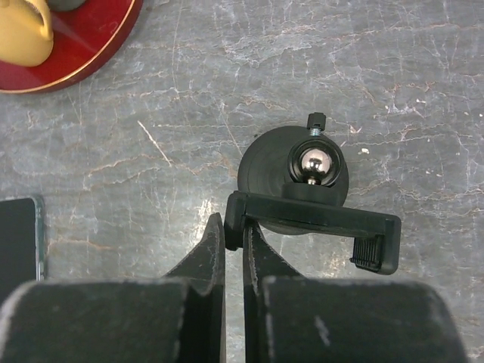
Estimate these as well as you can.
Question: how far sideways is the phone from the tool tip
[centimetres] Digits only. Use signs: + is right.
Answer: -25.8

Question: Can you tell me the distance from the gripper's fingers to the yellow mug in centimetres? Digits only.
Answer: 34.7

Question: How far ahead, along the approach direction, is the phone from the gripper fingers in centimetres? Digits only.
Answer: 11.6

